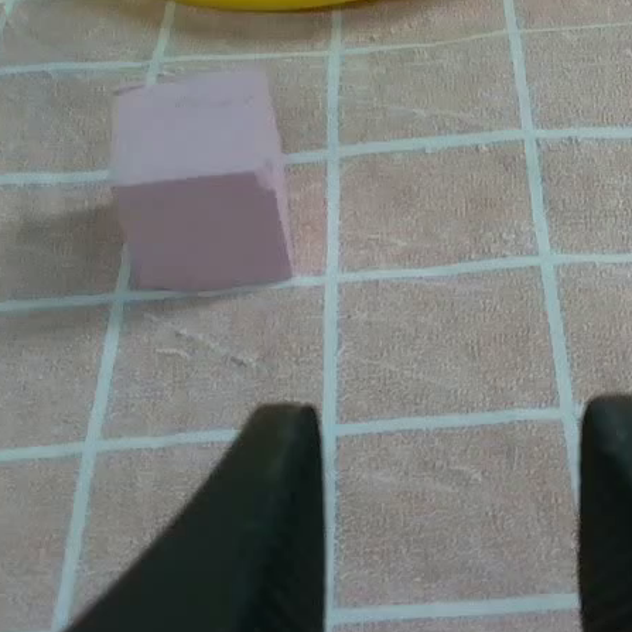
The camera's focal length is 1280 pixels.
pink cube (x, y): 200,178
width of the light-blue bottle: Not found
